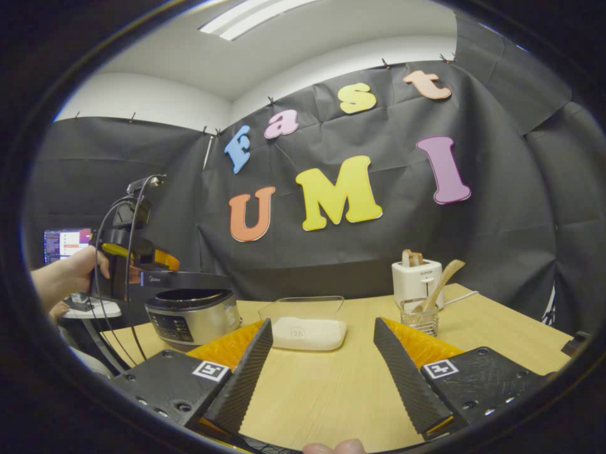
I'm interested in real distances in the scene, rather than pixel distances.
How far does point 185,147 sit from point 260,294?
1.259 meters

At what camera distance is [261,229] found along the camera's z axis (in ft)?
3.455

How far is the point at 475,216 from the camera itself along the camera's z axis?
0.586 m

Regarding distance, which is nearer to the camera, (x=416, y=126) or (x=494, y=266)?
(x=494, y=266)

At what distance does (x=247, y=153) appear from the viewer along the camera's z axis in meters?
1.184

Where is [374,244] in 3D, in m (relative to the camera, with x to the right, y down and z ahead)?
(0.278, 0.073, 0.779)

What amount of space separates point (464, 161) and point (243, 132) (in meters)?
1.287

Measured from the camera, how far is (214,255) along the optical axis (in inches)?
46.97

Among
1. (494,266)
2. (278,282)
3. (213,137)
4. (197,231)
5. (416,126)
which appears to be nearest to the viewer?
(494,266)

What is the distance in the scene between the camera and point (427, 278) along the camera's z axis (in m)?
0.478

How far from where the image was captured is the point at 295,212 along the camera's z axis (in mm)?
970

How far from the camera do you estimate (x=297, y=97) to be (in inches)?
42.31

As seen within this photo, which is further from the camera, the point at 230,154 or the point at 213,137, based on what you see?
the point at 213,137

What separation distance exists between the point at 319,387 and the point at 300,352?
0.523ft

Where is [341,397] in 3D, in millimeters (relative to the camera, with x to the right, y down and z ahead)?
(54, 297, 210)

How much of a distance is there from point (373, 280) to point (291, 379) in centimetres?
59.5

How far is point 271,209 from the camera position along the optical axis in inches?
40.88

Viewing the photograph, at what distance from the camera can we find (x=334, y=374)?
0.942 ft

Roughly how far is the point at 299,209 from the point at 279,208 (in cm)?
11.0

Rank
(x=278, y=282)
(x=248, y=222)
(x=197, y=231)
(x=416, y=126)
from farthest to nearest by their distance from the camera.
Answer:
1. (x=197, y=231)
2. (x=248, y=222)
3. (x=278, y=282)
4. (x=416, y=126)

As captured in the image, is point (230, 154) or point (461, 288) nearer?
point (461, 288)

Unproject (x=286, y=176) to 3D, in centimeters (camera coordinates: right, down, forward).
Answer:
(-8.5, -29.2, 102.0)

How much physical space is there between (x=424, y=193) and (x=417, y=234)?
0.592 feet
